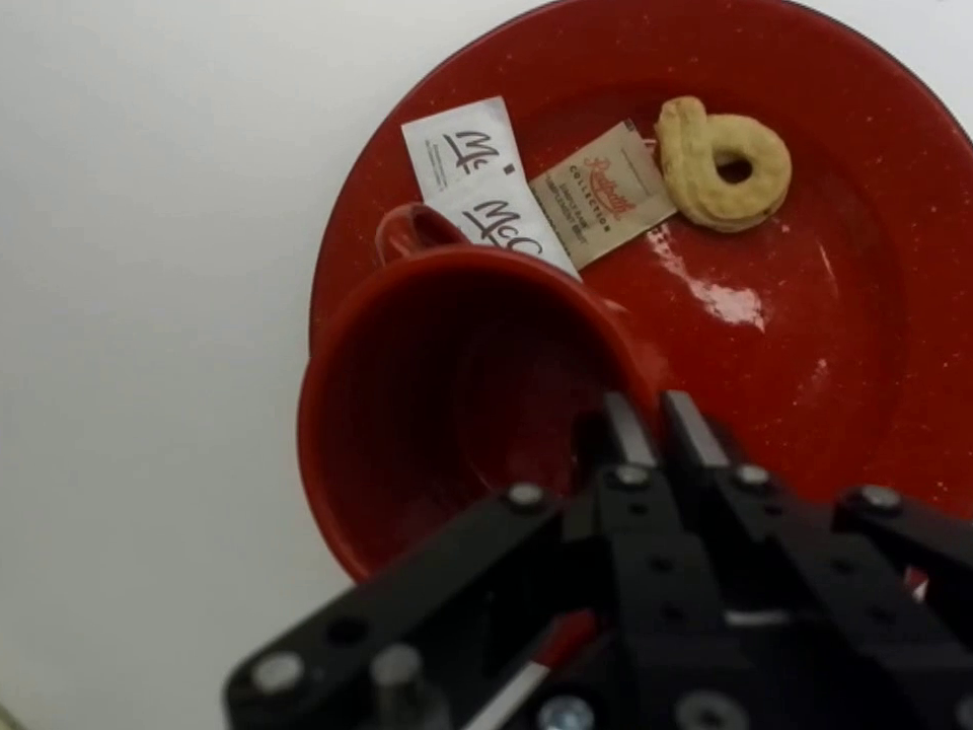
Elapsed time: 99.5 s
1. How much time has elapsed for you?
99.5 seconds have elapsed.
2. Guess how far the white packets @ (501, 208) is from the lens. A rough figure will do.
0.29 metres.
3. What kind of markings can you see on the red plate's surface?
Small pale specks
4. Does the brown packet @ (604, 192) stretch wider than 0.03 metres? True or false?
True.
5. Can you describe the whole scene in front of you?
A red plate rests on a white surface, with a red mug at its left side. Some white packets, a brown packet and a pale ring-shaped biscuit lie near the top of the plate. My black gripper reaches in from the bottom of the view.
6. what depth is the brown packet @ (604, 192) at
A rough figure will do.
0.29 metres.
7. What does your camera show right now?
My camera shows a red mug and a red plate holding sugar-style packets and a ring-shaped biscuit, with my black gripper in front.
